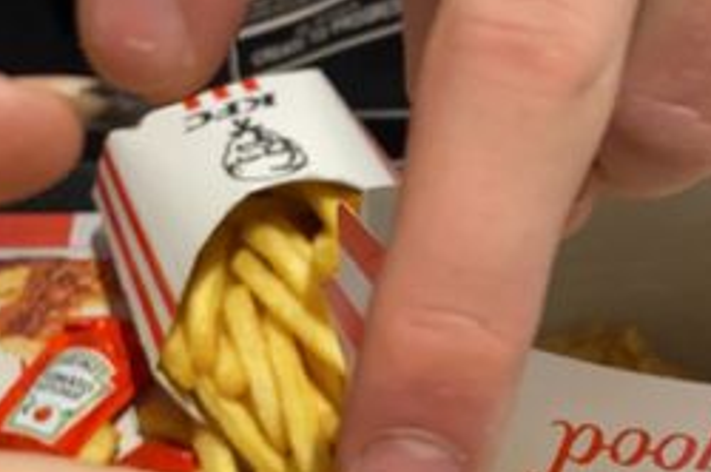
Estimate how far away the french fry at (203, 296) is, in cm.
45.0
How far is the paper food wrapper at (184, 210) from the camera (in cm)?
46.7
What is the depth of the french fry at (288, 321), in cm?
43.4
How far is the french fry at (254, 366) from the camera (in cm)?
43.0
